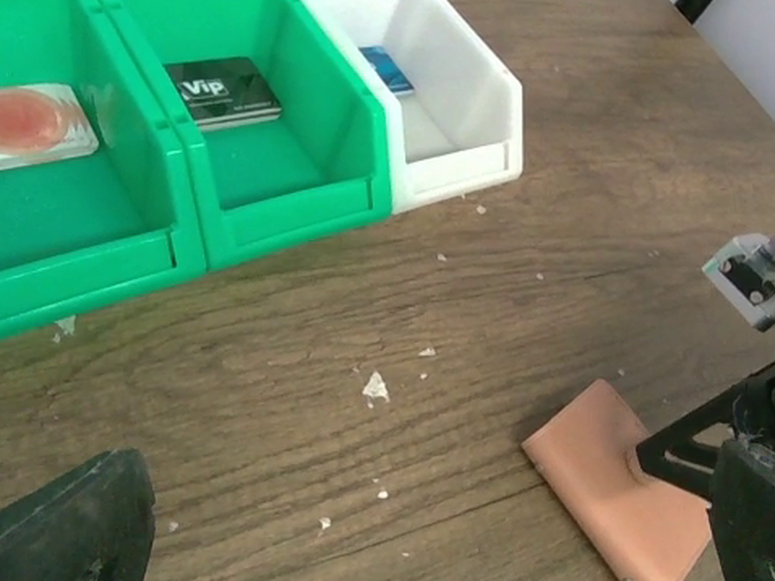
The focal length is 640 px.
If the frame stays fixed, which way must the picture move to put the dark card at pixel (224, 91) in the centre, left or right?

right

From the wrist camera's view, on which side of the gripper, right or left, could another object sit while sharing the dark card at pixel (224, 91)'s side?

left

